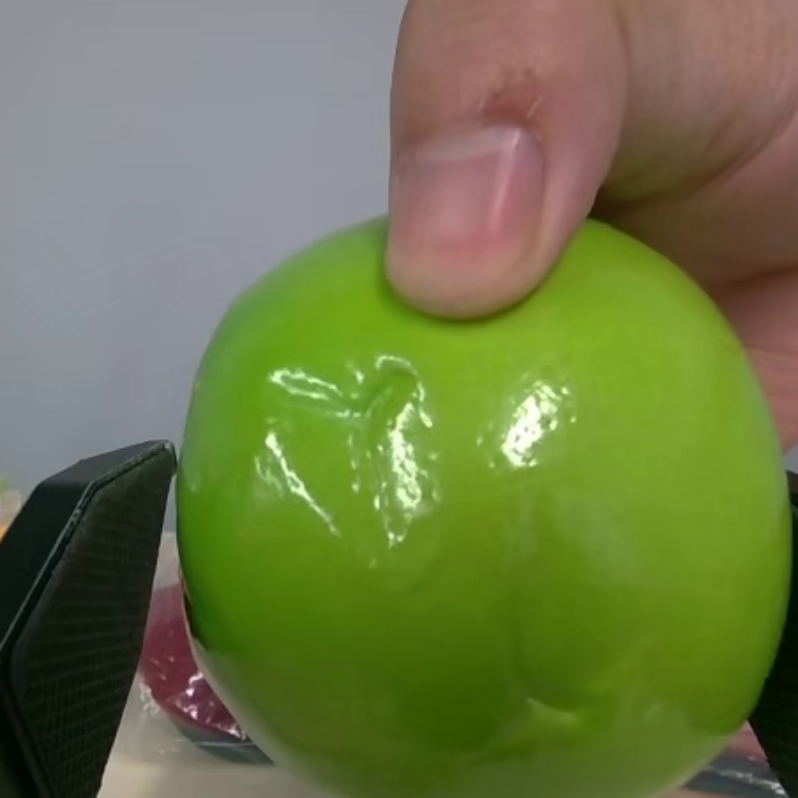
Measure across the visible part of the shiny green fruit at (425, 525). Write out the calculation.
Real size ≈ 6.4 cm
Endpoints: (177, 525), (791, 525)
Size in pixels = 791 - 177 = 614 px
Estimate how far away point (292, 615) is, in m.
0.068
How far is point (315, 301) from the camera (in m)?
0.073
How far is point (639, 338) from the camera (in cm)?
6.5
